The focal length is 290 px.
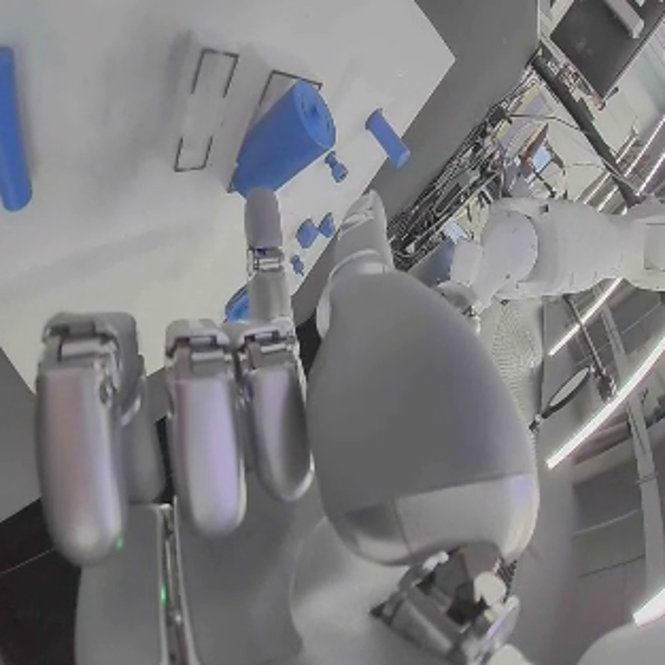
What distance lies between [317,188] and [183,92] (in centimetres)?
16.7

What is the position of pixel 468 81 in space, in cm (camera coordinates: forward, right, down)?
(30.9, 19.4, -27.2)

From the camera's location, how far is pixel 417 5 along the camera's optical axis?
14.6 centimetres

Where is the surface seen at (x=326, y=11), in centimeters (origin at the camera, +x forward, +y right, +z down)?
(11.3, -0.2, -13.5)

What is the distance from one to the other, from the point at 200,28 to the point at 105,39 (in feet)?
0.13

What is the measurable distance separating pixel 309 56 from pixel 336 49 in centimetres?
2.2

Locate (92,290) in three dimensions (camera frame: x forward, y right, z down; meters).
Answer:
(0.146, -0.155, -0.017)

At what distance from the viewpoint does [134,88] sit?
8.3cm

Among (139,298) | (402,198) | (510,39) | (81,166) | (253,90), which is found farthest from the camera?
(402,198)

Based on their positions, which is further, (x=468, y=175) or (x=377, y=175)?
(x=468, y=175)

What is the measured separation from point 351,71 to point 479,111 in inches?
17.49

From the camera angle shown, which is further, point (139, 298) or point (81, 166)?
point (139, 298)

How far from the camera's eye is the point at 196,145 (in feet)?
0.42

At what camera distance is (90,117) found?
77mm

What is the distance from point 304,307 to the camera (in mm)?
685

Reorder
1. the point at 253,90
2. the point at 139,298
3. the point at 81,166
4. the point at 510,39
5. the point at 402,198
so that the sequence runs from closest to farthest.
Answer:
the point at 81,166
the point at 253,90
the point at 139,298
the point at 510,39
the point at 402,198

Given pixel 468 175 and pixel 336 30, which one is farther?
pixel 468 175

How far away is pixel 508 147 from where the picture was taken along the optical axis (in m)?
0.72

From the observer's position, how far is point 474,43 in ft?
0.77

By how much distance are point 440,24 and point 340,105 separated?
118mm

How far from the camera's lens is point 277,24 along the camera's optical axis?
10.3 cm

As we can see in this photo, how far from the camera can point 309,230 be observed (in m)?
0.29

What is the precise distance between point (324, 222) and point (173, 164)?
20.9 cm
